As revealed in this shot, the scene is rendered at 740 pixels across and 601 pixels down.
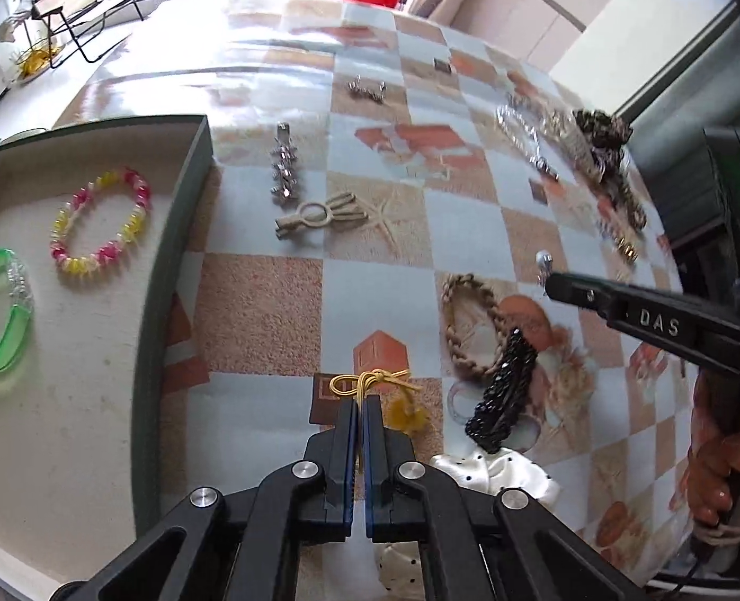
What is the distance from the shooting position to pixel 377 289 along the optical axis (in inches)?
7.60

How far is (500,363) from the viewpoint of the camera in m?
0.19

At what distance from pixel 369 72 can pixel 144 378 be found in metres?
0.32

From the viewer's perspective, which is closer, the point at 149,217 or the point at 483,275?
the point at 149,217

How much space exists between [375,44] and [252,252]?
29.2 centimetres

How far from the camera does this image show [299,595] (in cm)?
12.1

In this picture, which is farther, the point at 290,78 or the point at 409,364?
the point at 290,78

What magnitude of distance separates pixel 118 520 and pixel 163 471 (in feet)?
0.15

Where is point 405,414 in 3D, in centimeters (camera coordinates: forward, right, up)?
(16.9, 2.0, -6.1)

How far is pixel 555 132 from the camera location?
317 mm

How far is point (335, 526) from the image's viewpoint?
0.06 meters

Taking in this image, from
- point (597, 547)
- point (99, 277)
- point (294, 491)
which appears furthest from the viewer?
point (597, 547)

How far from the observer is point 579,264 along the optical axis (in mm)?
259

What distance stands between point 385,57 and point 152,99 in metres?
0.24

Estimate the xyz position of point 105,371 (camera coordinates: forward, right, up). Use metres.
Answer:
(0.131, -0.143, -0.036)

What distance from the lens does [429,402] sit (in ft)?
0.59

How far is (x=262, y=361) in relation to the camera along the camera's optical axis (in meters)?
0.16

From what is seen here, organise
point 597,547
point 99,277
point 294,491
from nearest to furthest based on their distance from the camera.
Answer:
point 294,491
point 99,277
point 597,547

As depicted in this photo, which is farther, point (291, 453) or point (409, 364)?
point (409, 364)

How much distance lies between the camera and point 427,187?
0.23 meters

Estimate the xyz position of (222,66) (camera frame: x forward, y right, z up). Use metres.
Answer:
(0.226, -0.135, 0.223)

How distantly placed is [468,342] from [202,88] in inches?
11.66

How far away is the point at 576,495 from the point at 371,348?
0.670ft
